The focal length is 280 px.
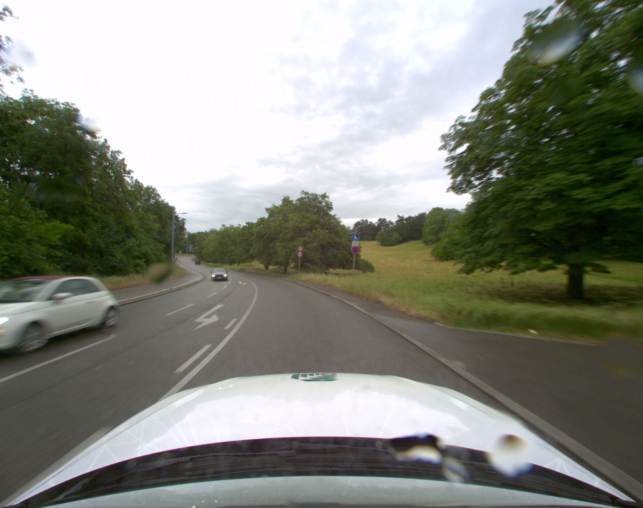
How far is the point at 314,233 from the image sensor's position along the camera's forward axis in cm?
3523

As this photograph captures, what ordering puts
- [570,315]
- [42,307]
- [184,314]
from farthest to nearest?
[184,314], [570,315], [42,307]

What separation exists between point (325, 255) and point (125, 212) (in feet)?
79.2

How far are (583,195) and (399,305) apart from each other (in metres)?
6.04

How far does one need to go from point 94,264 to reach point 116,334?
20998 millimetres

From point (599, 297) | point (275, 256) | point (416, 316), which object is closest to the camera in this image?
point (416, 316)

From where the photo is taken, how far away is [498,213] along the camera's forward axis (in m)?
11.7

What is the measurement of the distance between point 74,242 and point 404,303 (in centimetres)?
2608

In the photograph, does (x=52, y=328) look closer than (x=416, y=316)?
Yes

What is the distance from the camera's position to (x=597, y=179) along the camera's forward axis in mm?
9325

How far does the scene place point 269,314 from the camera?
9.05 meters

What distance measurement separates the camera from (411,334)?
6295mm

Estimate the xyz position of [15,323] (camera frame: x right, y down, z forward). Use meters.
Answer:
(-6.15, 1.38, 5.28)

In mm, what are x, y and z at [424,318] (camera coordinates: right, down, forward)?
(3026, 1902, 8314)

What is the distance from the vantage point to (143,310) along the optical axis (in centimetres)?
1063

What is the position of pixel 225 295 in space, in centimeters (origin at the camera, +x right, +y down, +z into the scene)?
(-549, 235, 1558)

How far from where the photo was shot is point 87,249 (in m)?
23.4

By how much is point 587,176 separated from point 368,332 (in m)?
9.07

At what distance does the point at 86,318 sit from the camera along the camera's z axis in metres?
6.55

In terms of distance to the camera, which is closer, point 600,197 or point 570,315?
point 570,315

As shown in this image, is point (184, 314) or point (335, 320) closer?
point (335, 320)

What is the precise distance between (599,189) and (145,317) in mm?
14914

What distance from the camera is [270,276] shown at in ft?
122
